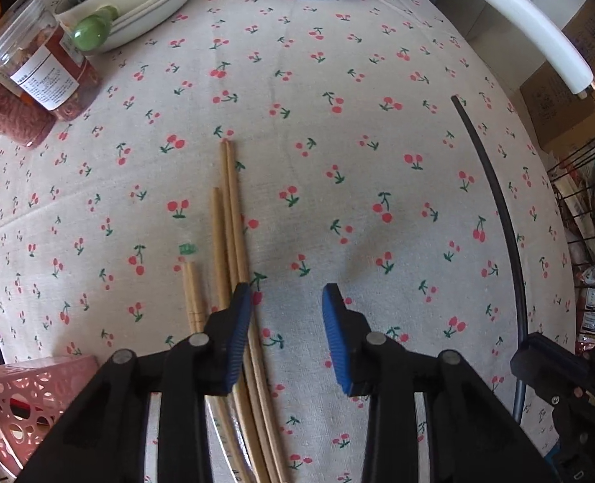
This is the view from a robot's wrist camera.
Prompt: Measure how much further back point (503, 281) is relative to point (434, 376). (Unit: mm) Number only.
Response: 69

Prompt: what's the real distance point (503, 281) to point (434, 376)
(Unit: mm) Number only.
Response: 122

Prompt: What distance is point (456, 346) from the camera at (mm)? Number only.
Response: 132

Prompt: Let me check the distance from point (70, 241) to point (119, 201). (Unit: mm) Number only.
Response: 54

